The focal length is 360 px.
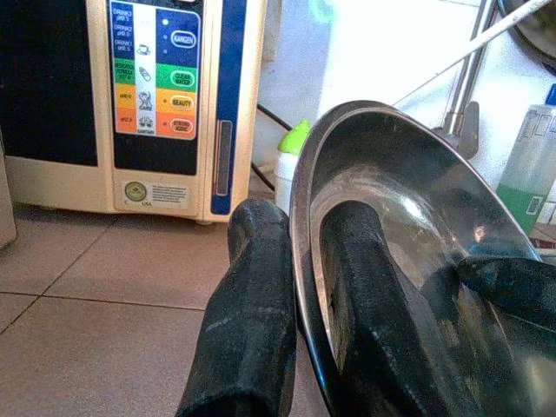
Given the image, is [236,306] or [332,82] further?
[332,82]

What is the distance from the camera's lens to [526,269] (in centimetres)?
17.5

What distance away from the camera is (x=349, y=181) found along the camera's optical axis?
16.8 cm

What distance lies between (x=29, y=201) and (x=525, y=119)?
58.6 cm

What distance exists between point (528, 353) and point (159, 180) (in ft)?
0.936

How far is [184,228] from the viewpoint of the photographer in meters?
0.352

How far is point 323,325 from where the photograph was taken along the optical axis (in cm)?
7.0

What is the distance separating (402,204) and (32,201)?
314 mm

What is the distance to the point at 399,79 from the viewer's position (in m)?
0.457

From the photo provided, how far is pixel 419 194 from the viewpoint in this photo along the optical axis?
0.201 meters

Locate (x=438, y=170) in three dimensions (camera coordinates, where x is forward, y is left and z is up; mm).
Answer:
(198, -89, 21)

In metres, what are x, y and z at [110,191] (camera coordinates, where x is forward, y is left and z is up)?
(0.312, 0.152, 0.015)

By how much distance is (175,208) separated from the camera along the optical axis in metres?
0.323

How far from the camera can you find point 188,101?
0.955 feet

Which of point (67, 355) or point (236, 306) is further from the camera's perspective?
point (67, 355)

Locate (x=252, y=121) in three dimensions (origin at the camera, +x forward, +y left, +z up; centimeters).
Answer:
(31.1, 2.5, 7.8)

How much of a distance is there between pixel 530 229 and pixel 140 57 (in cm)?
52.8

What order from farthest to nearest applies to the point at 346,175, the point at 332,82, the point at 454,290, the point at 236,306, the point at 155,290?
1. the point at 332,82
2. the point at 155,290
3. the point at 454,290
4. the point at 346,175
5. the point at 236,306

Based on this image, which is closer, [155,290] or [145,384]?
[145,384]

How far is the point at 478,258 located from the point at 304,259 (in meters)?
0.161

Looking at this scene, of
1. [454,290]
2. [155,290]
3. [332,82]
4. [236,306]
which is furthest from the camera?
[332,82]

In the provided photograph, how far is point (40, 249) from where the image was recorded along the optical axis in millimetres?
282

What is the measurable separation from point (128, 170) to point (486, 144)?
476 millimetres
